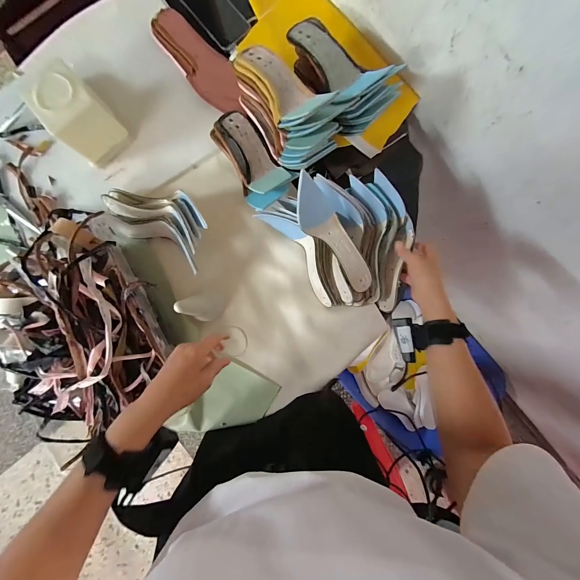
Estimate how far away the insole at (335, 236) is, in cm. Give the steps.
Edges: (299, 175), (368, 288)
Real span: about 22.7 cm
Span in the image = sqrt((368 - 299)^2 + (288 - 175)^2) = 132 px
Focal length: about 280 px
Distance = focal length * real span / span in the image = 280 * 22.7 / 132 = 48.2 cm
